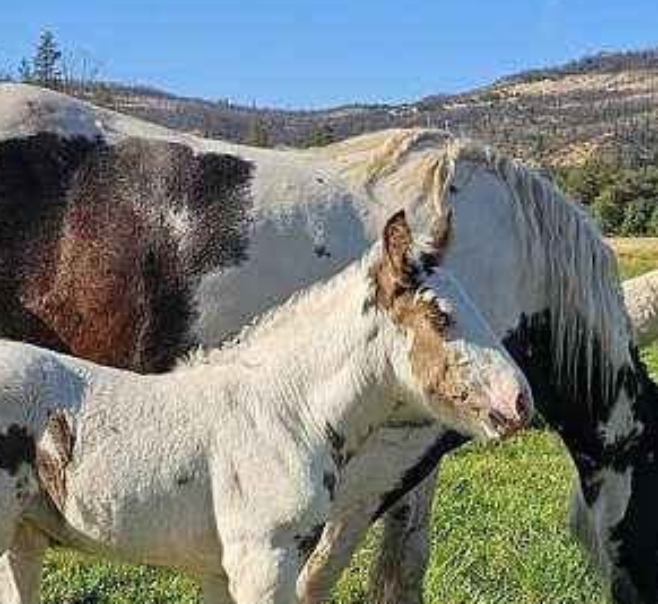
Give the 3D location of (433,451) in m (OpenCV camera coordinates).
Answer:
(0.44, 0.63, 4.91)

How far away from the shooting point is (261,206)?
4.84 meters

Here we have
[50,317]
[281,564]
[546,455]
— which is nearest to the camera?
[281,564]

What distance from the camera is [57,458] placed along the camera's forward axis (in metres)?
3.63

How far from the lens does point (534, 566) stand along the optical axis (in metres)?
6.85

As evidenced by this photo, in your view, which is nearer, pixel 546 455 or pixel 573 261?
pixel 573 261

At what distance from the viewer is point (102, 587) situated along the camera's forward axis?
6.45 metres

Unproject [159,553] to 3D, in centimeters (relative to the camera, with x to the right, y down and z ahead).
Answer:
(-56, 83, 374)

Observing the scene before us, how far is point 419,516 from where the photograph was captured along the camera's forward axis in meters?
5.66

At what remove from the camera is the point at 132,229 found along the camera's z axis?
4.74 metres

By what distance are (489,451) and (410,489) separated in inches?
233

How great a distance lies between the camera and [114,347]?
4.68m

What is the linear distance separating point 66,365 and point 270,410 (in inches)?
27.6

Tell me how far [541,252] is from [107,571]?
3182 millimetres

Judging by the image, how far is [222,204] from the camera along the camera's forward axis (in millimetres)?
4809

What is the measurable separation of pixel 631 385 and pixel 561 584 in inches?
57.4

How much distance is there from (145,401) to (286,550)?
2.22ft

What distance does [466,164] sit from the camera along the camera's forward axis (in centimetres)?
526

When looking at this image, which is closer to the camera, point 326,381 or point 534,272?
point 326,381

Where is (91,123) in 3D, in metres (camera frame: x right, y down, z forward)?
(-1.03, -0.77, 5.06)

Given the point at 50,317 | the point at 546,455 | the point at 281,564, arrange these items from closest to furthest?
the point at 281,564, the point at 50,317, the point at 546,455

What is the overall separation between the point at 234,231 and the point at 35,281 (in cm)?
84

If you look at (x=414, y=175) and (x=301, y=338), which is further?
(x=414, y=175)
